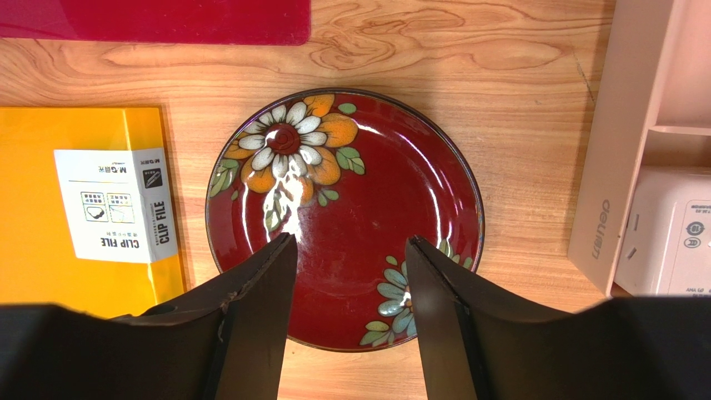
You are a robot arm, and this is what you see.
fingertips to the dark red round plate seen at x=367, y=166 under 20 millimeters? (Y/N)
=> N
